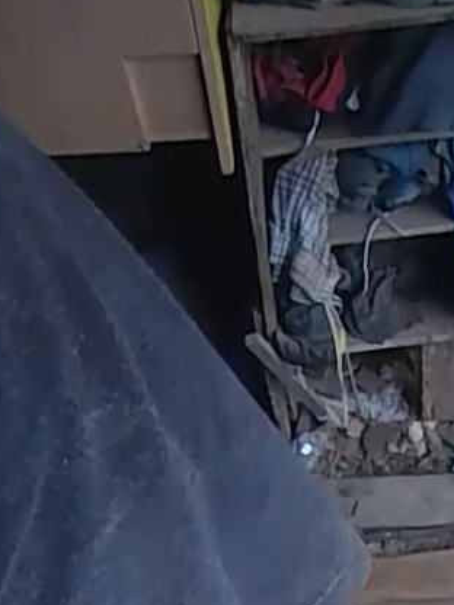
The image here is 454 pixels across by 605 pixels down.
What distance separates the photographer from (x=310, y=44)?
49.34 inches

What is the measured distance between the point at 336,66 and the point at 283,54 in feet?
0.29

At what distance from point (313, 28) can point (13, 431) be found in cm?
112.7

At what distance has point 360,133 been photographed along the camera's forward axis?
4.572 feet

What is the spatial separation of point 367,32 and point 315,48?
9.2 cm

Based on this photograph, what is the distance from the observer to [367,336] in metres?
1.47

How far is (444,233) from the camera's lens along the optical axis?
1.39 meters

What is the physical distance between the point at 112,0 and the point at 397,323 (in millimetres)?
681

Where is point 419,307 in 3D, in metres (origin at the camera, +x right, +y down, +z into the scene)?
(0.348, 0.009, 1.491)

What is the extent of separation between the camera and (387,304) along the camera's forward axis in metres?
1.50

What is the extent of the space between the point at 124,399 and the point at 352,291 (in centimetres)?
141.0

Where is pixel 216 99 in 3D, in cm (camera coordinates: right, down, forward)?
(-1.1, -28.3, 125.1)

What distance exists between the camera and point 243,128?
4.170 feet

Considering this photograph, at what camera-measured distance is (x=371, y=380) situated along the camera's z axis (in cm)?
169.1

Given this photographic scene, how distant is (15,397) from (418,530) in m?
1.46

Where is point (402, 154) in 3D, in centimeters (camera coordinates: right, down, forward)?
(29.2, -24.0, 140.2)

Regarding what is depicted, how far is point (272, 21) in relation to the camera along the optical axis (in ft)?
3.94

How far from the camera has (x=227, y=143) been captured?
50.99 inches
